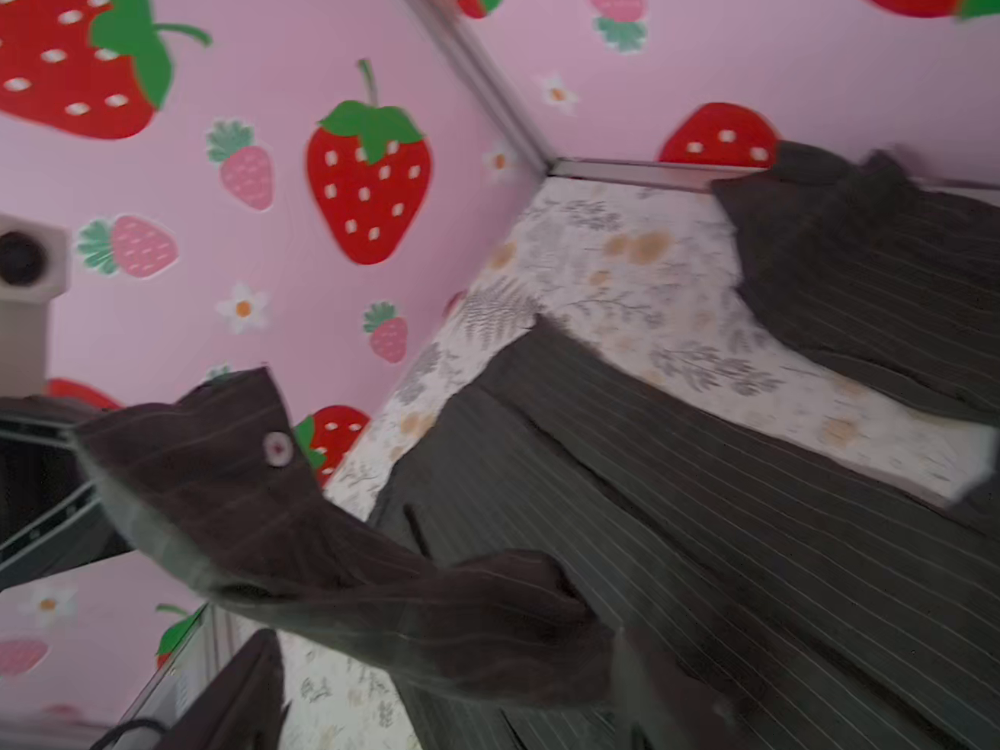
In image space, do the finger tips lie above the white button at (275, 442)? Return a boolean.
False.

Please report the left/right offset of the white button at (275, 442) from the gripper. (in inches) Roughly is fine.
Left 2 in.

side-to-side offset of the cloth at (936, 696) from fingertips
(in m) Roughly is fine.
Right 0.23 m.

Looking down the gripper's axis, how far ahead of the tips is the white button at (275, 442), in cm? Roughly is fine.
8 cm.

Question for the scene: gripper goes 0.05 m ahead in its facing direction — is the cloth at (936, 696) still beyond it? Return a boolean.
True

